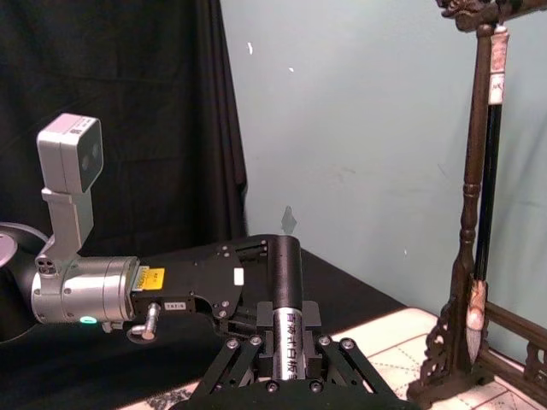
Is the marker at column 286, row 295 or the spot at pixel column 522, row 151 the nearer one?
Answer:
the marker at column 286, row 295
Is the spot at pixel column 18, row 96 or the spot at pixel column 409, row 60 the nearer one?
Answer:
the spot at pixel column 409, row 60
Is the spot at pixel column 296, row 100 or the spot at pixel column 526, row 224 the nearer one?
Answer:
the spot at pixel column 526, row 224
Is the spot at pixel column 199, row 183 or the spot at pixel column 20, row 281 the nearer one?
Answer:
the spot at pixel column 20, row 281
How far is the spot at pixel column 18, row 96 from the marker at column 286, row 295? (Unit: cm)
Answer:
81.8 centimetres
